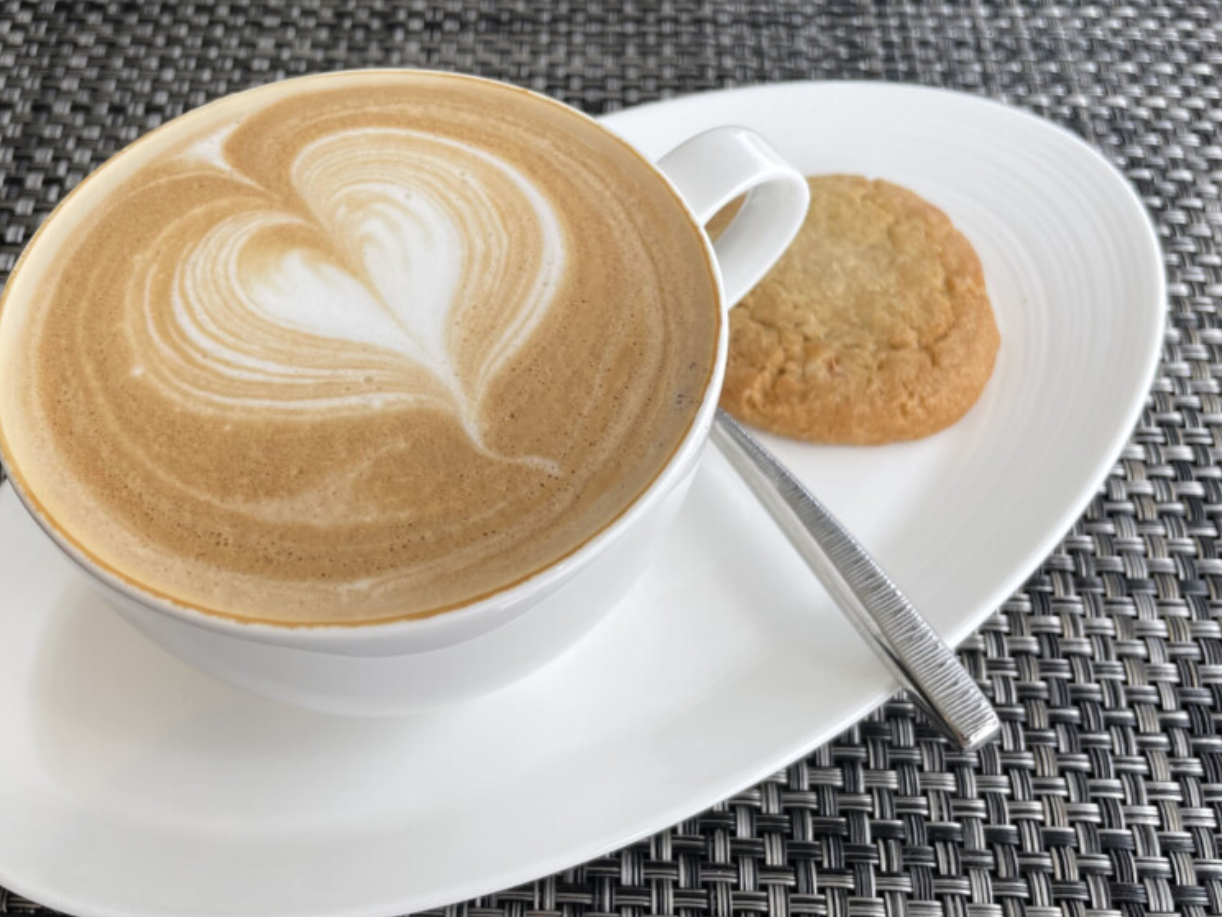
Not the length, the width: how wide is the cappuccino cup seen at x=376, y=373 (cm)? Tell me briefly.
The cappuccino cup seen at x=376, y=373 is roughly 9.3 cm across.
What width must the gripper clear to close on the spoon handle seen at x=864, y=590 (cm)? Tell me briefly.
The width across the spoon handle seen at x=864, y=590 works out to 0.8 cm.
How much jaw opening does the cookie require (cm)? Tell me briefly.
A grasp on the cookie requires a jaw opening of about 4.8 cm.
